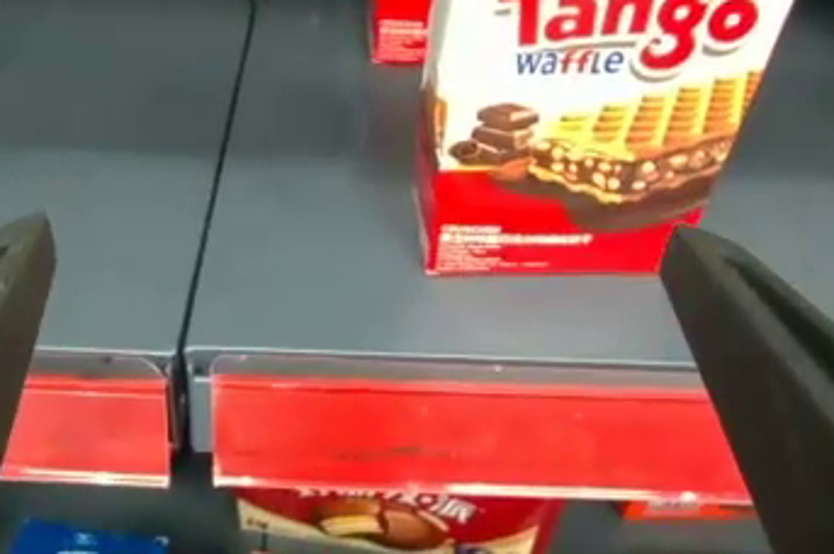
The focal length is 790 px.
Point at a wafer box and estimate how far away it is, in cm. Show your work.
Position in the image: (618, 61)
Edges: (427, 62), (767, 66)
Size in pixels = sqrt((767 - 427)^2 + (66 - 62)^2) = 340 px
Real size: about 10.3 cm
Depth = focal length * real size / size in pixels = 790 * 10.3 / 340 = 23.9 cm
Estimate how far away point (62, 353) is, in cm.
27.2
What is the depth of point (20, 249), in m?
0.11
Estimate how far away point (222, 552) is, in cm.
60.9
